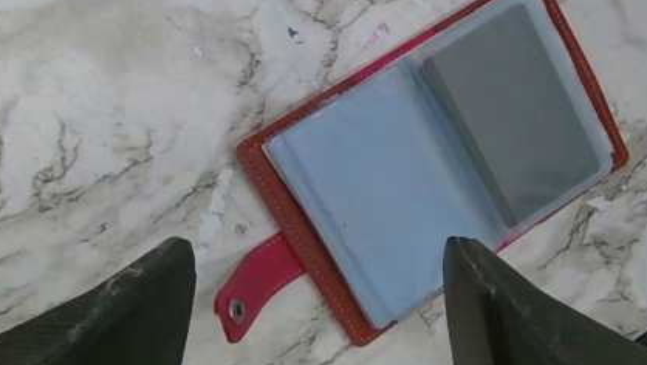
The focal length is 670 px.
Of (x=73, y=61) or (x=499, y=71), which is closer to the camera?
(x=73, y=61)

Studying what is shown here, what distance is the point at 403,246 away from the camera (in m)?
0.288

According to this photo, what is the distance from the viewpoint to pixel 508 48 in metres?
0.284

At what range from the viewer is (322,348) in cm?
29.5

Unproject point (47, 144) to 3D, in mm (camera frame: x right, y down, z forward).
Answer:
(-106, -15, 262)

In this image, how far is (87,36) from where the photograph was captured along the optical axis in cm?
26.1

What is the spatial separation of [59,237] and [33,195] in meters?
0.019

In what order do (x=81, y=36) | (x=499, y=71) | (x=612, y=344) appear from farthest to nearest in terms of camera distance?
1. (x=499, y=71)
2. (x=81, y=36)
3. (x=612, y=344)

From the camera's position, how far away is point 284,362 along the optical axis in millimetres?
292

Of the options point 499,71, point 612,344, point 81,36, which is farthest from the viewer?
point 499,71

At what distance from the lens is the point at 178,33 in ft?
0.879

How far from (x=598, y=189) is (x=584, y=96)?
0.046 metres

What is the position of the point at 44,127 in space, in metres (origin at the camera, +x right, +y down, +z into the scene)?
(-0.107, -0.021, 0.262)

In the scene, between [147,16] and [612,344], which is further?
[147,16]

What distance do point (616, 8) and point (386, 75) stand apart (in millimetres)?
122

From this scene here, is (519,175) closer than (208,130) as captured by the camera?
No

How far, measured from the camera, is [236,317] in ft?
0.928

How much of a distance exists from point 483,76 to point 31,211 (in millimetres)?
190

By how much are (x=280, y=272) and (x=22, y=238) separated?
0.335 ft

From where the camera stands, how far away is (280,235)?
11.24 inches

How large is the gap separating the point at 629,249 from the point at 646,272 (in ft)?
0.053

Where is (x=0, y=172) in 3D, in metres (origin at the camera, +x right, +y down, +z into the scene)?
(-0.122, -0.004, 0.260)

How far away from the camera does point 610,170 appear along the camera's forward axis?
312 millimetres
